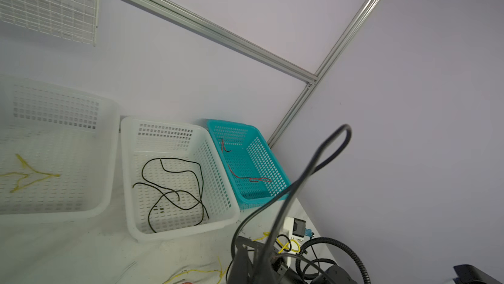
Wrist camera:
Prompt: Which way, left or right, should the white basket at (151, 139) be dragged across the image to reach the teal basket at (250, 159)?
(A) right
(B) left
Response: (A)

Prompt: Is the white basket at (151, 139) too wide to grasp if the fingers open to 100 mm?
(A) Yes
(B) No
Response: (A)

